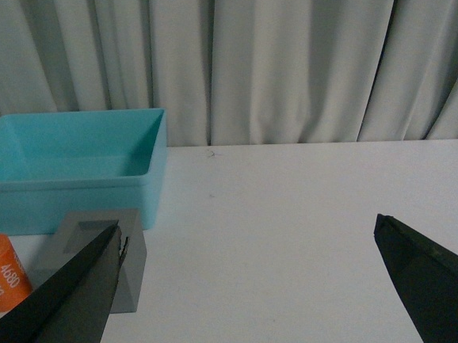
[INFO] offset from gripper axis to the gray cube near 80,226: 0.164 m to the left / 0.189 m down.
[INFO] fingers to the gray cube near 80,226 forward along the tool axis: 0.206 m.
